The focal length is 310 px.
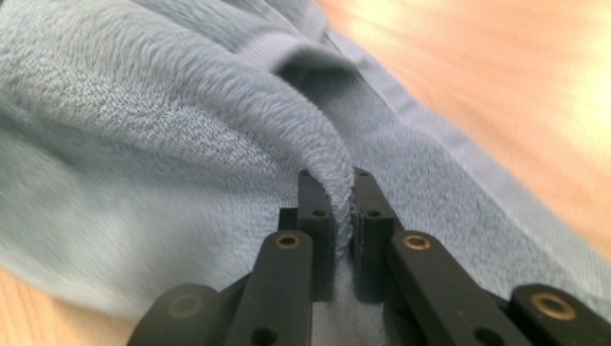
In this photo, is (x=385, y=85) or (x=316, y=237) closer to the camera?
(x=316, y=237)

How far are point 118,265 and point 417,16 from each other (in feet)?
0.691

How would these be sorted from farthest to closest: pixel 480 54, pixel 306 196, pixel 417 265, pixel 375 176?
pixel 480 54
pixel 375 176
pixel 306 196
pixel 417 265

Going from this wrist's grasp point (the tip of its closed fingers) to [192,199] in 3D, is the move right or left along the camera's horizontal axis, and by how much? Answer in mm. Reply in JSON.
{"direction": "left", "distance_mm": 54}

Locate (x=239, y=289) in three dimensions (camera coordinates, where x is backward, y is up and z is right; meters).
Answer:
(-0.064, -0.024, -0.013)

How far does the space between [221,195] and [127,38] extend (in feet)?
0.207

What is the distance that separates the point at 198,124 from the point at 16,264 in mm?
100

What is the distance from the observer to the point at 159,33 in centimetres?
10.1

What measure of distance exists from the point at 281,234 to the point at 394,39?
0.162m

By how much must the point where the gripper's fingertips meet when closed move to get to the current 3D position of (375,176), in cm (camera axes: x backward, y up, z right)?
(-1.5, 0.5, 2.0)

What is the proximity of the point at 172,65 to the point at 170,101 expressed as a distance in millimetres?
13

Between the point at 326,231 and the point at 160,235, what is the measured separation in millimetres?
73

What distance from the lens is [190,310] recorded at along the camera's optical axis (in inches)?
2.11

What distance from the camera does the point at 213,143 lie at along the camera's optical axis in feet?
0.373

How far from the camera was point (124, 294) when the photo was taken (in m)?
0.108

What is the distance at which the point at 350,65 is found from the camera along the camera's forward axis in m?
0.167

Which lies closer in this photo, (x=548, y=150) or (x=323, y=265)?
(x=323, y=265)

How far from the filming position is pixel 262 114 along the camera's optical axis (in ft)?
0.344

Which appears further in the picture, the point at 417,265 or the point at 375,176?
the point at 375,176

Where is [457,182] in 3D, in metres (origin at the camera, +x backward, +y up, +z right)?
(-0.111, -0.003, 0.054)

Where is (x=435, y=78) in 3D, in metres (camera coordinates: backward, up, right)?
(-0.171, 0.051, 0.072)

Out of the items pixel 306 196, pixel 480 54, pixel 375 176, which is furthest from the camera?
pixel 480 54

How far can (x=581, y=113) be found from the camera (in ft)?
0.481

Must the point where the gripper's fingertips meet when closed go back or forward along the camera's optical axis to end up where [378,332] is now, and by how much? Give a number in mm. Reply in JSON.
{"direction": "back", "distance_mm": 26}

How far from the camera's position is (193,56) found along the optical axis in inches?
3.97

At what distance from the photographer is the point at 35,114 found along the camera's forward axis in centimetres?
11.9

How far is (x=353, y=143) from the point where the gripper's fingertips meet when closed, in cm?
4.2
